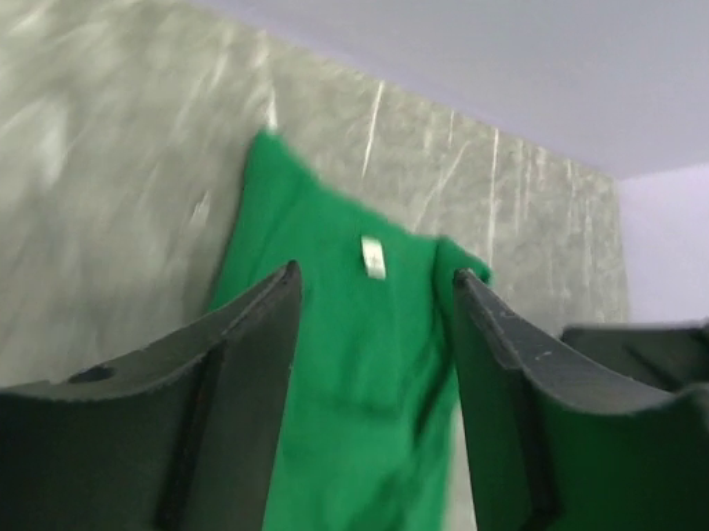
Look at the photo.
1. Quick sanity check: is the green fabric at pixel 363,459 closer than 30 centimeters to the end effector tips?
yes
2. Are the gripper fingertips closer than 7 centimeters to the small white label at pixel 373,250?
no
